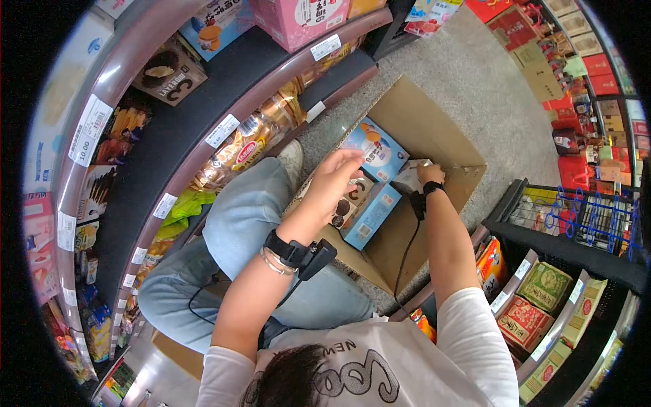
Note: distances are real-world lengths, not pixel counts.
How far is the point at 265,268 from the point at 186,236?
60.2 centimetres

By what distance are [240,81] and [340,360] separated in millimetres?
518

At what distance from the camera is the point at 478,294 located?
22.2 centimetres

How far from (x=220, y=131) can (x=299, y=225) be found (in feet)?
0.92

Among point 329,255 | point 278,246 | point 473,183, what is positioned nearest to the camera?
point 278,246

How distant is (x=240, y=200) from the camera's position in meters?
0.33

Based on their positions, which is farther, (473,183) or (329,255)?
(473,183)

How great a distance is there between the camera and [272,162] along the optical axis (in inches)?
24.45

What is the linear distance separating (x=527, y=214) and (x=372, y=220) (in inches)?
31.83

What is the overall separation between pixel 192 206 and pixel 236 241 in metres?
0.35

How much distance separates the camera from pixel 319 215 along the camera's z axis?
0.879 feet

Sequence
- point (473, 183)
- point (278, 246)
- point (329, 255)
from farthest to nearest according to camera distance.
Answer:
1. point (473, 183)
2. point (329, 255)
3. point (278, 246)

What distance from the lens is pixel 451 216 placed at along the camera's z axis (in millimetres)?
350

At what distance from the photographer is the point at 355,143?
2.360 feet

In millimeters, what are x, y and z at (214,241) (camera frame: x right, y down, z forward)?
(-199, 60, 287)

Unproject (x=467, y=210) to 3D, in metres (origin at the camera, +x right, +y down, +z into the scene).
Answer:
(0.650, 0.035, 0.931)

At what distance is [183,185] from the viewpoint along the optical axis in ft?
1.26

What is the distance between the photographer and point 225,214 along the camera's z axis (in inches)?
11.52

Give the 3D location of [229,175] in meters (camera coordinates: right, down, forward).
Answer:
(-0.307, -0.078, 0.519)

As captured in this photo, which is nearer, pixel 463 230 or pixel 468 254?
pixel 468 254

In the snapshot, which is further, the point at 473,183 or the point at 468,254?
the point at 473,183

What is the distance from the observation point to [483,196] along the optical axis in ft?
3.09

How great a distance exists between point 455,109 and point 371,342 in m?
1.04
